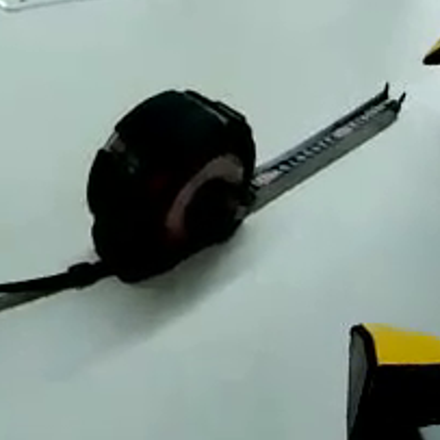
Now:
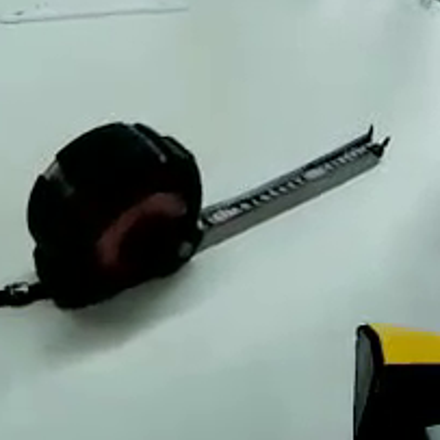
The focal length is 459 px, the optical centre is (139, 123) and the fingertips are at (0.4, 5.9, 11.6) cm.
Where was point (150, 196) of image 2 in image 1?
[211, 160]
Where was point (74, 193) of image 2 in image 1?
[139, 165]
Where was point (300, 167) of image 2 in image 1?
[327, 127]
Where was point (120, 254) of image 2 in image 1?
[185, 222]
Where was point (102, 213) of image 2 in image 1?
[169, 181]
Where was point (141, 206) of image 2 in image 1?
[204, 171]
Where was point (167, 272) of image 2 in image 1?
[224, 237]
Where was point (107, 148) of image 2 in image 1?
[167, 116]
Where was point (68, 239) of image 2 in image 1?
[132, 212]
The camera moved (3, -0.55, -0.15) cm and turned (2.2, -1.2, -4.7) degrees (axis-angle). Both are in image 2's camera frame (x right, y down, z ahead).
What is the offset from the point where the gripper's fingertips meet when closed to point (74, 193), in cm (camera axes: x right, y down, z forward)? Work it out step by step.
Same point in image 1: (139, 165)
Lens distortion: small
Corrected for the turn = (139, 165) rotated by (-2.2, 1.2, 4.7) degrees = (144, 183)
Parallax in x = 144 - 74 = 70 px
Pixels from centre = 144 - 139 = 5 px
Depth = (focal length * move right - pixels from centre * move ahead) / parallax = (459 * 3 - 5 * (-0.15)) / 70 = (1377 - (-0.75)) / 70 = 1377.75 / 70 = 19.7 cm
Right of the camera = (x - centre x) * depth / focal length = (74 - 139) * 19.7 / 459 = -2.8 cm
Down from the camera = (y - centre y) * depth / focal length = (193 - 123) * 19.7 / 459 = 3.0 cm
Offset = (right, down, depth) - fingertips = (-2.8, 3.0, 19.7) - (0.4, 5.9, 11.6) = (-3.2, -2.9, 8.1) cm
Would the fingertips close on that exact spot? no
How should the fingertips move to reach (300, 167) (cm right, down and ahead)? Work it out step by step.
Same point in image 1: (327, 127)
Lens distortion: too large to triangulate
Depth: about 34.6 cm
Right of the camera: about 12.7 cm
Down from the camera: about 3.5 cm
Offset = (right, down, depth) - fingertips = (12.7, 3.5, 34.6) - (0.4, 5.9, 11.6) = (12.3, -2.4, 23.0) cm
Would the fingertips close on that exact spot? no
